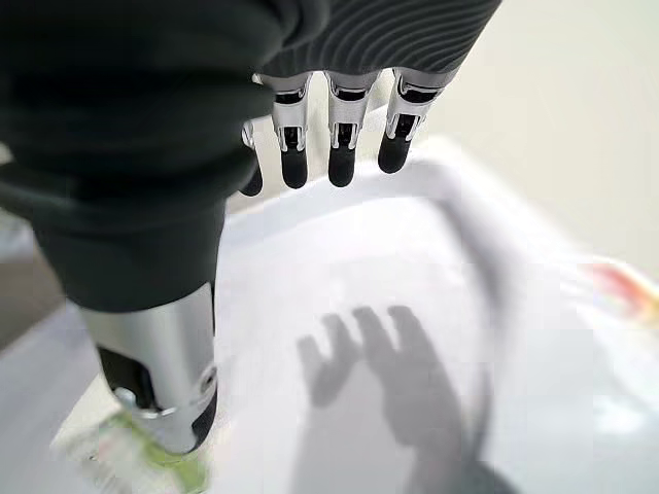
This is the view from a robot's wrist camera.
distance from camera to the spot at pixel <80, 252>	2.0 in
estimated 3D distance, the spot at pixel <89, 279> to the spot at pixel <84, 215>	0.5 in
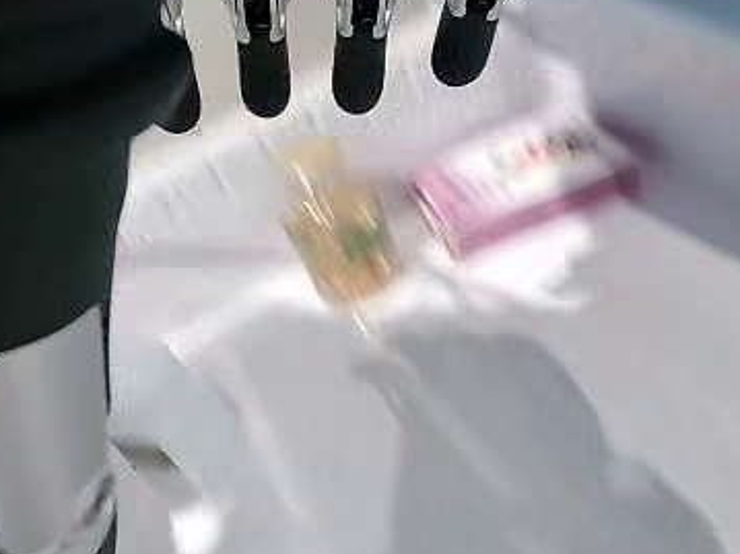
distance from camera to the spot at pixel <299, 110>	13.7 in
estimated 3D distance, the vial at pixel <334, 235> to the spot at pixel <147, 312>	4.4 in
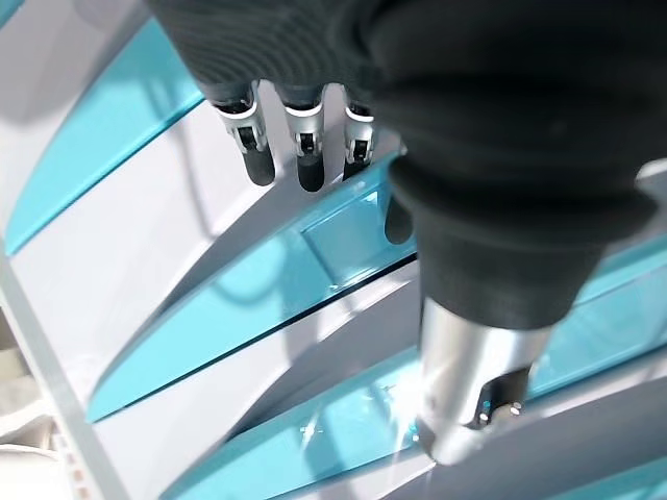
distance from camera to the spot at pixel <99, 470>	5.9 in
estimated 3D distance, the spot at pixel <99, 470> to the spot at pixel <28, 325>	3.0 in
